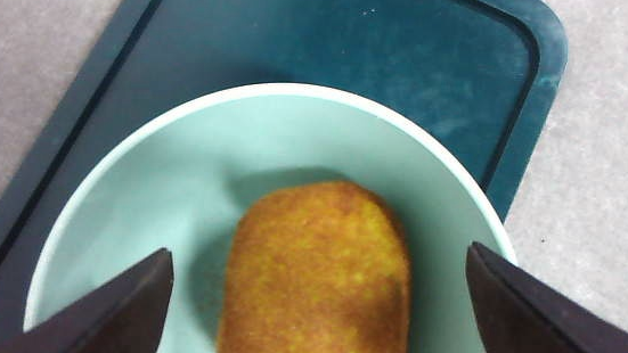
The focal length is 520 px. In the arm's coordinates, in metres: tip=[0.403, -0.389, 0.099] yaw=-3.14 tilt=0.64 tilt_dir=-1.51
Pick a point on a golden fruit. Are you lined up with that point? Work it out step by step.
Golden fruit: at (316, 296)
Going straight down, the gripper lands at: (329, 264)
Gap right in the image ≈ -0.004 m
Gap up in the image ≈ -0.009 m
Image right, in the arm's axes = (cos(yaw), sin(yaw)) = (cos(-3.14), sin(-3.14)) = (-1.000, -0.002)
Image up, in the arm's axes = (-sin(yaw), cos(yaw)) = (0.002, -1.000)
Move = gap right × image right + gap up × image up = -0.004 × (-1.000, -0.002) + (-0.009) × (0.002, -1.000) = (0.004, 0.009) m
New position = tip + move = (0.403, -0.389) + (0.004, 0.009) = (0.407, -0.380) m
Distance to move = √(0.004² + 0.009²) = 0.010 m
Lined up (within 0.02 m)? 0.010 < 0.02, so yes
